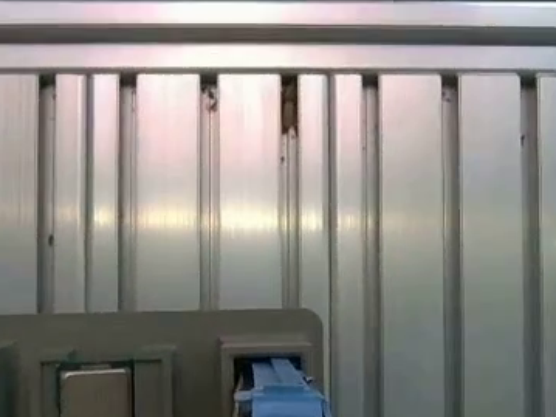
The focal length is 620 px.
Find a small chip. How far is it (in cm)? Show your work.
Location: (95, 402)
Endpoints: (59, 401), (130, 401)
Size in the image = 130 - 59 = 71 px
Actual size ≈ 3.2 cm
Distance = focal length * actual size / size in the image = 620 * 3.2 / 71 = 27.9 cm
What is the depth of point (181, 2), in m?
0.30
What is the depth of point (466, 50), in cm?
30.6
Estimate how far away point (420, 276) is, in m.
0.30
